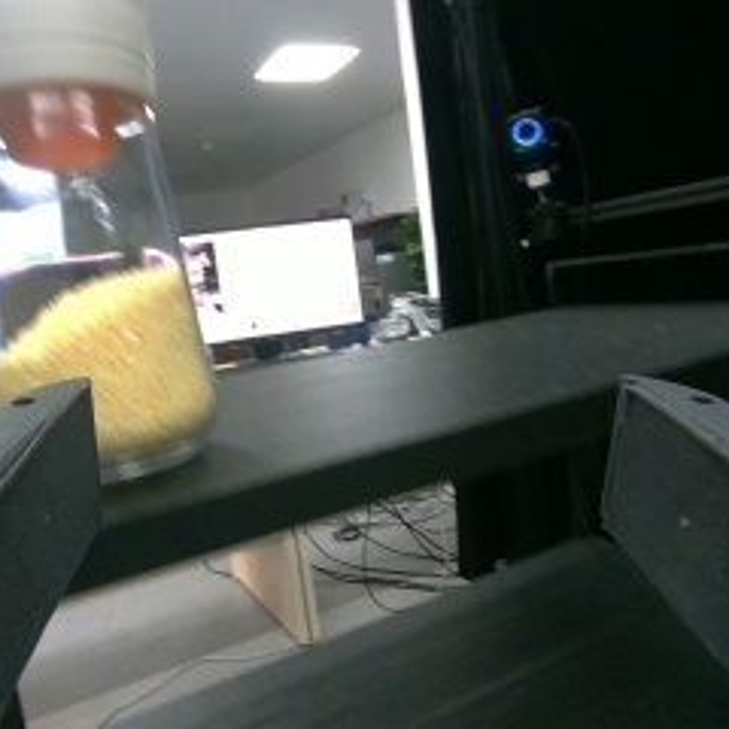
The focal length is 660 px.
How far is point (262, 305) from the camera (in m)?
1.83
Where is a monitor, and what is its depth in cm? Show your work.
Location: (271, 271)
Edge pixels: (266, 224), (280, 336)
Apparent size = sqrt((280 - 266)^2 + (336 - 224)^2) = 113 px
True size: about 32.2 cm
Depth = focal length * true size / apparent size = 660 * 32.2 / 113 = 188.1 cm
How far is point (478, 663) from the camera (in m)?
0.30
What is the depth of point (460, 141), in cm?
124.7
